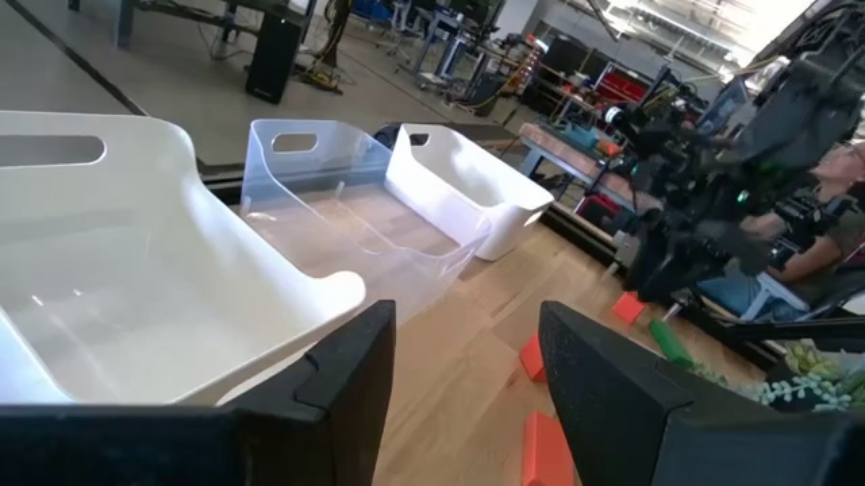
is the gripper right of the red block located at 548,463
No.
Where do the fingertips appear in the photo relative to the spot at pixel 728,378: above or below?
Above.
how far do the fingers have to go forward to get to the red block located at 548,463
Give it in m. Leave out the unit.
0.117
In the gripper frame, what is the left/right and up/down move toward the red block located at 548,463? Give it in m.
0.061 right, 0.169 down
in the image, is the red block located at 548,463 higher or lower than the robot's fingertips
Lower.
